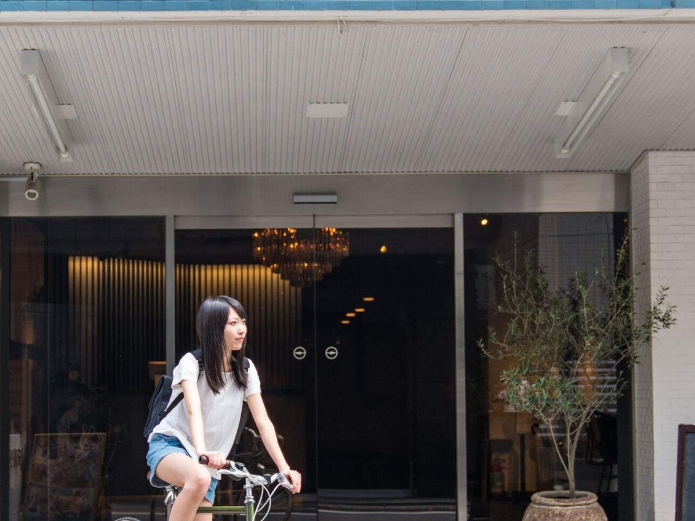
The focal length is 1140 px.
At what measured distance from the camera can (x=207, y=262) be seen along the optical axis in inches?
355

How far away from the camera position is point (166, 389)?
5615 millimetres

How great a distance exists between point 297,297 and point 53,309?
1.92m

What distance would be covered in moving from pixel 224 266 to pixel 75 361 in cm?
139

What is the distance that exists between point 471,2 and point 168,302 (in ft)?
13.2

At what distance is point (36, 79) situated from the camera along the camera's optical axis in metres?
6.45

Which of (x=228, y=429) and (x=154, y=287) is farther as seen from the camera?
(x=154, y=287)

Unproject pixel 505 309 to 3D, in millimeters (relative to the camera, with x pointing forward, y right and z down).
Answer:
(8844, 1219, 386)

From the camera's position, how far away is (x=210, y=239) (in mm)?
9037

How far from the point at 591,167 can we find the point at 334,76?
3.03 meters

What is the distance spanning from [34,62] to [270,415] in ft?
12.3

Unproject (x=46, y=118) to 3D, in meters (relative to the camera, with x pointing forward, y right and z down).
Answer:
(7.08, -1.86, -0.87)

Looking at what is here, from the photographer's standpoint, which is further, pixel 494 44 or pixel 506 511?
pixel 506 511

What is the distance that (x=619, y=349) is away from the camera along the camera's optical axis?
8.64 meters

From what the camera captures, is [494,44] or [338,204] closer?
[494,44]

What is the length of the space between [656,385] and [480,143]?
7.19 feet

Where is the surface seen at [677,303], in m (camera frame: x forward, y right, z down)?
(8.47, 2.43, 0.32)

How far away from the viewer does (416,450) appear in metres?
8.97

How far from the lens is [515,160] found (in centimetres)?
870

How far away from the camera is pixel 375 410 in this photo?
8.99 m

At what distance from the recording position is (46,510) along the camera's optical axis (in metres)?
8.81
